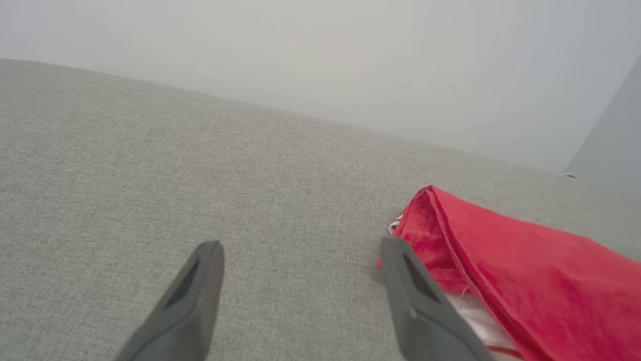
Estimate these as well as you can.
Depth of the garment @ x=600, y=325 from the viewer?
[A] 20.0 cm
[B] 9.5 cm
[C] 42.0 cm
[D] 4.5 cm
-> A
What's the 3D distance the point at x=262, y=58 to the garment @ x=600, y=325?
[A] 25.6 cm
[B] 248.0 cm
[C] 116.4 cm
[D] 54.6 cm
-> D
What is the depth value of the point at x=114, y=259?
[A] 45.8 cm
[B] 23.1 cm
[C] 179.2 cm
[D] 90.6 cm
-> B
Need depth of the point at x=229, y=300 from the camera.
[A] 22.6 cm
[B] 13.9 cm
-> A
distance from camera to the point at x=251, y=341?
[A] 60.1 cm
[B] 42.3 cm
[C] 20.9 cm
[D] 29.8 cm
-> C
